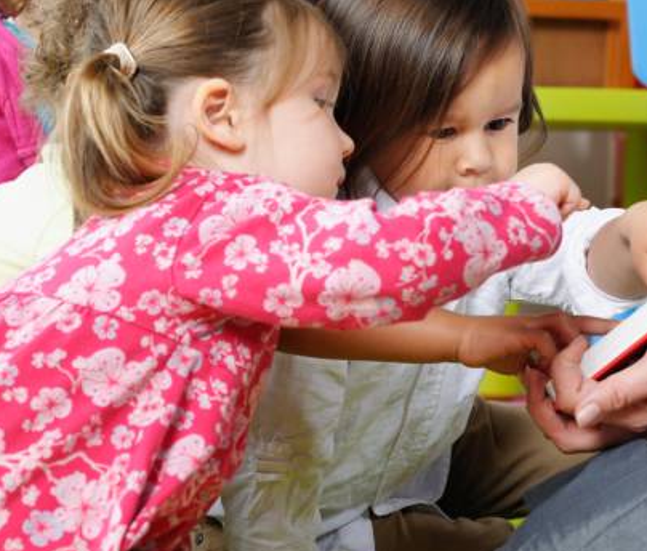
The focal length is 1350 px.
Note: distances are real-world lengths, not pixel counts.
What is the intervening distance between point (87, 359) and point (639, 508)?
15.1 inches

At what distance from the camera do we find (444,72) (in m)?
1.18

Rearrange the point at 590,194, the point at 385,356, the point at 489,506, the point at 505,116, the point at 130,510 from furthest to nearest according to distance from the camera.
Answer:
the point at 590,194 > the point at 489,506 > the point at 505,116 > the point at 385,356 > the point at 130,510

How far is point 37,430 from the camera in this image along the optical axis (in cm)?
87

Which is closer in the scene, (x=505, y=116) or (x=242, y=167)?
(x=242, y=167)

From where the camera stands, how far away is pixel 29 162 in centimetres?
148

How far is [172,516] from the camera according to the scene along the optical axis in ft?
3.02

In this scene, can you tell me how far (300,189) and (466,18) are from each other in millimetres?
312

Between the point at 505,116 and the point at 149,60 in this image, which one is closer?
the point at 149,60

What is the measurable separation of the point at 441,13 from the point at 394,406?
14.0 inches

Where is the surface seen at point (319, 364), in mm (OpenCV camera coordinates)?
(-3, 76, 1152)

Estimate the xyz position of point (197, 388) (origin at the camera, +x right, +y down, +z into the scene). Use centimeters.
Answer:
(-8, 7, 90)

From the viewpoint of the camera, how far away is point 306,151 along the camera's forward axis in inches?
38.2

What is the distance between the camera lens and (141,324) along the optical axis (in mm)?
882

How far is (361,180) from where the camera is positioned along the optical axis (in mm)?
1234

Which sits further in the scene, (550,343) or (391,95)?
(391,95)

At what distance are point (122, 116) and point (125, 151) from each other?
25 mm

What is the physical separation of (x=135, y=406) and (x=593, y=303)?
1.68 feet

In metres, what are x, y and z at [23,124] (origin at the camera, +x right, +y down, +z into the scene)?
(-0.33, -0.16, 1.48)

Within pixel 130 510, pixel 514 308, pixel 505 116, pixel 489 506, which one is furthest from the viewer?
pixel 514 308

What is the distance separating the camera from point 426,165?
3.95 ft

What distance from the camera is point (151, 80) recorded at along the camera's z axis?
37.9 inches

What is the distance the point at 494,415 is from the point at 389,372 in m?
0.30
